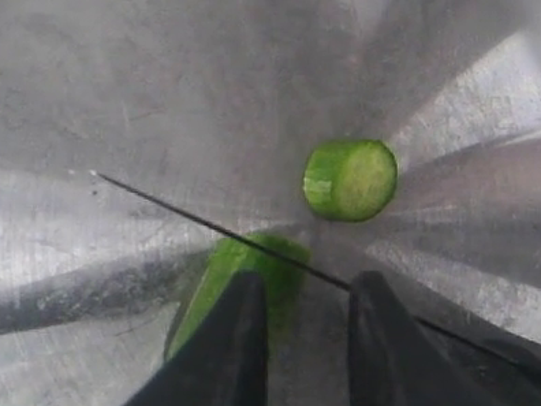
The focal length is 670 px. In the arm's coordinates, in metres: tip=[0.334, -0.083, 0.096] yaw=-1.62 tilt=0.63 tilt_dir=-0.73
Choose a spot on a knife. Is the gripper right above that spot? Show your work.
Knife: at (208, 223)
Going straight down, the gripper lands at: (214, 291)
Gap right in the picture ≈ -0.002 m
Gap up in the picture ≈ 0.017 m
Picture right, in the arm's axes = (cos(yaw), sin(yaw)) = (cos(-1.62), sin(-1.62)) = (-0.049, -0.999)
Picture up, in the arm's axes = (-sin(yaw), cos(yaw)) = (0.999, -0.049)
Move = gap right × picture right + gap up × picture up = -0.002 × (-0.049, -0.999) + 0.017 × (0.999, -0.049) = (0.017, 0.001) m
Goal = tip + move = (0.334, -0.083) + (0.017, 0.001) = (0.351, -0.082) m
Distance to move = √(0.017² + 0.001²) = 0.017 m
Lined up (within 0.02 m)? 0.017 < 0.02, so yes
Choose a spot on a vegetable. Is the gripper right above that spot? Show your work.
Vegetable: at (350, 179)
Going straight down, the gripper lands at: (214, 291)
Gap right in the picture ≈ 0.034 m
Gap up in the picture ≈ 0.028 m
Picture right, in the arm's axes = (cos(yaw), sin(yaw)) = (cos(-1.62), sin(-1.62)) = (-0.049, -0.999)
Picture up, in the arm's axes = (-sin(yaw), cos(yaw)) = (0.999, -0.049)
Move = gap right × picture right + gap up × picture up = 0.034 × (-0.049, -0.999) + 0.028 × (0.999, -0.049) = (0.026, -0.035) m
Goal = tip + move = (0.334, -0.083) + (0.026, -0.035) = (0.360, -0.118) m
Distance to move = √(0.026² + (-0.035)²) = 0.044 m
Lined up (within 0.02 m)? 0.044 ≥ 0.02, so no
